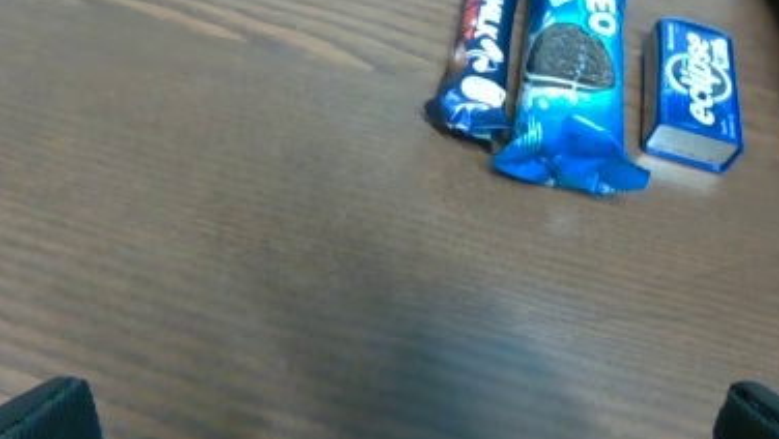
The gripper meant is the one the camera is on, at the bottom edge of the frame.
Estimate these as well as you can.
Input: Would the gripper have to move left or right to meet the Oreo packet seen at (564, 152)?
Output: right
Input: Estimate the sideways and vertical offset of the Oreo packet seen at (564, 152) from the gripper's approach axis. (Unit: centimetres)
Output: 6.4 right and 3.3 down
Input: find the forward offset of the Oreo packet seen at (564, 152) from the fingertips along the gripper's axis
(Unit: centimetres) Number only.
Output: 16.8
